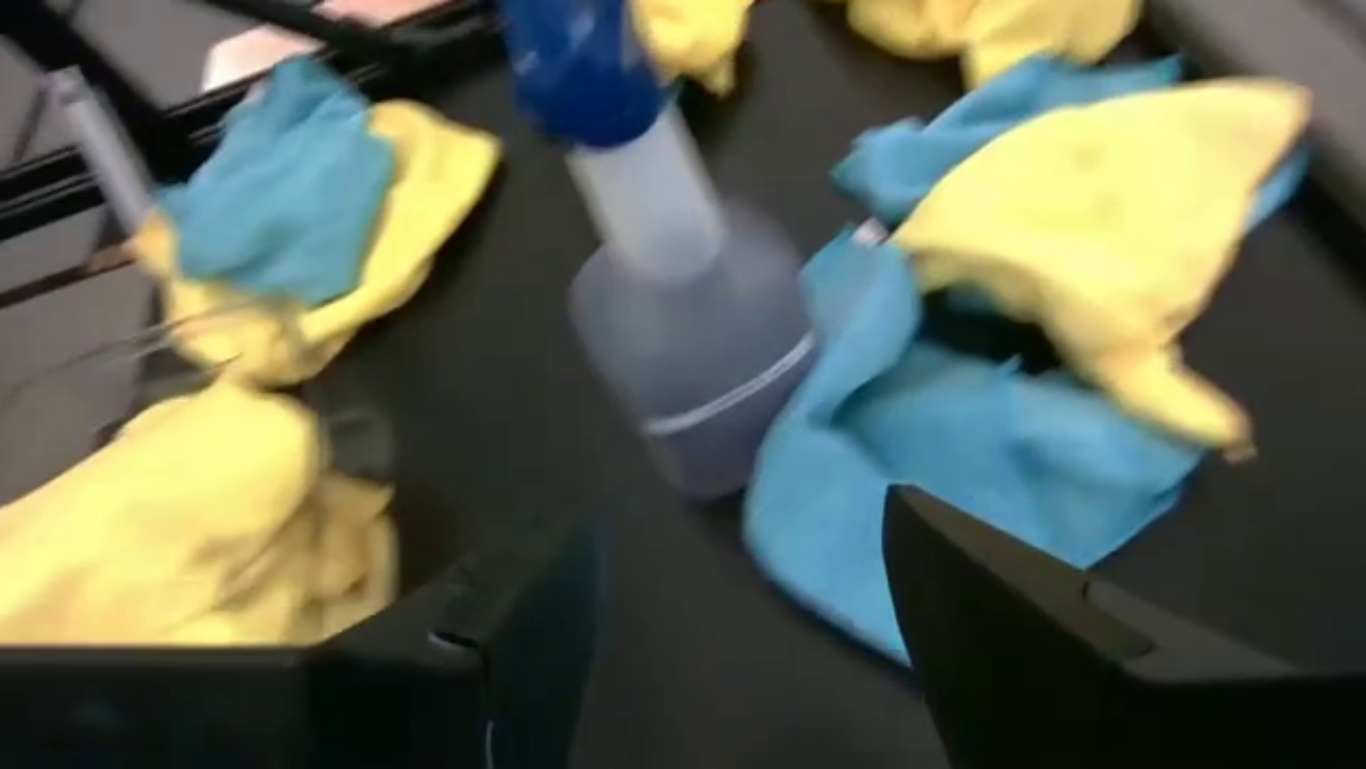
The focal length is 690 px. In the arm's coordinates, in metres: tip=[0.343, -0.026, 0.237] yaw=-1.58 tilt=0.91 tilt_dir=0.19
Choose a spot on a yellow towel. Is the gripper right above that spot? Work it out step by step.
Yellow towel: at (193, 543)
Going straight down, the gripper lands at: (841, 693)
Gap right in the image ≈ -0.248 m
Gap up in the image ≈ 0.048 m
Image right, in the arm's axes = (cos(yaw), sin(yaw)) = (cos(-1.58), sin(-1.58)) = (-0.009, -1.000)
Image up, in the arm's axes = (-sin(yaw), cos(yaw)) = (1.000, -0.009)
Move = gap right × image right + gap up × image up = -0.248 × (-0.009, -1.000) + 0.048 × (1.000, -0.009) = (0.050, 0.248) m
Goal = tip + move = (0.343, -0.026) + (0.050, 0.248) = (0.393, 0.222) m
Length of the move = √(0.050² + 0.248²) = 0.253 m
Lined up (within 0.02 m)? 0.253 ≥ 0.02, so no
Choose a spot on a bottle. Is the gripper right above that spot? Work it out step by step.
Bottle: at (690, 319)
Going straight down, the gripper lands at: (841, 693)
Gap right in the image ≈ -0.034 m
Gap up in the image ≈ 0.109 m
Image right, in the arm's axes = (cos(yaw), sin(yaw)) = (cos(-1.58), sin(-1.58)) = (-0.009, -1.000)
Image up, in the arm's axes = (-sin(yaw), cos(yaw)) = (1.000, -0.009)
Move = gap right × image right + gap up × image up = -0.034 × (-0.009, -1.000) + 0.109 × (1.000, -0.009) = (0.109, 0.033) m
Goal = tip + move = (0.343, -0.026) + (0.109, 0.033) = (0.452, 0.007) m
Length of the move = √(0.109² + 0.033²) = 0.114 m
Lined up (within 0.02 m)? 0.114 ≥ 0.02, so no
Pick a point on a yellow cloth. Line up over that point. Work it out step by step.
Yellow cloth: at (1083, 221)
Going straight down, the gripper lands at: (841, 693)
Gap right in the image ≈ 0.140 m
Gap up in the image ≈ 0.200 m
Image right, in the arm's axes = (cos(yaw), sin(yaw)) = (cos(-1.58), sin(-1.58)) = (-0.009, -1.000)
Image up, in the arm's axes = (-sin(yaw), cos(yaw)) = (1.000, -0.009)
Move = gap right × image right + gap up × image up = 0.140 × (-0.009, -1.000) + 0.200 × (1.000, -0.009) = (0.199, -0.142) m
Goal = tip + move = (0.343, -0.026) + (0.199, -0.142) = (0.542, -0.168) m
Length of the move = √(0.199² + (-0.142)²) = 0.244 m
Lined up to begin with (within 0.02 m)? 0.244 ≥ 0.02, so no
